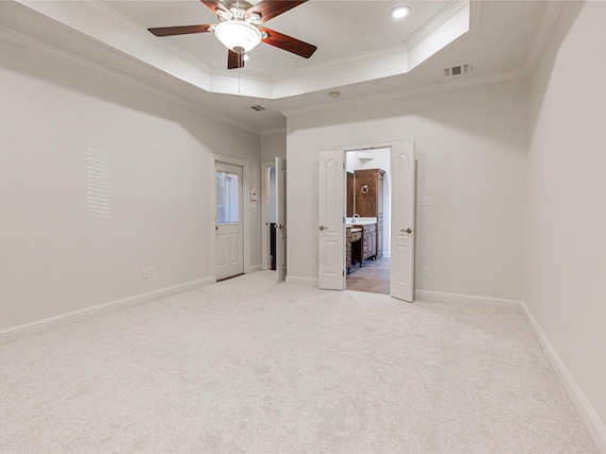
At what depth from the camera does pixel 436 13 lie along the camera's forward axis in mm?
2841

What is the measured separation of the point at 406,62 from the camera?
11.4 feet

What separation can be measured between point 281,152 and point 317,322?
3725 mm

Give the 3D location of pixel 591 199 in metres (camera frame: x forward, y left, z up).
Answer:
(1.63, -1.58, 0.15)

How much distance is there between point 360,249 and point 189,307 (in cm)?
383

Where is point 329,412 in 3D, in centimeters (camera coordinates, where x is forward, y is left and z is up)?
(176, -16, -108)

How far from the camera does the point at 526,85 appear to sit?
336 cm

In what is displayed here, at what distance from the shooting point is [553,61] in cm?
239

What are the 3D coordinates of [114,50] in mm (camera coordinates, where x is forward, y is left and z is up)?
(3040, 1886, 1770)

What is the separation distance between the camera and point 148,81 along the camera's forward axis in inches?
148

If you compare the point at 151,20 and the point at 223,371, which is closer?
the point at 223,371

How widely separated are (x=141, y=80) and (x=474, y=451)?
183 inches

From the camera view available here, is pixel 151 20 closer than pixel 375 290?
Yes

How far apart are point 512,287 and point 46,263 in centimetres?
500

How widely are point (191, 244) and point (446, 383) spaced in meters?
3.79

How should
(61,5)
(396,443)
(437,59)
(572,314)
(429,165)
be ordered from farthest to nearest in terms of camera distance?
(429,165)
(437,59)
(61,5)
(572,314)
(396,443)

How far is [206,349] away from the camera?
2.57 metres

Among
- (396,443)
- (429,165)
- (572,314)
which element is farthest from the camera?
(429,165)

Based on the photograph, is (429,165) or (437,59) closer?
(437,59)

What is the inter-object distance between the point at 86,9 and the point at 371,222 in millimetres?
6093

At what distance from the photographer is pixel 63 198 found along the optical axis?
310 cm

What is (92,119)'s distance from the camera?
334cm

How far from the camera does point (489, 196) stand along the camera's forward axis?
3.58 meters
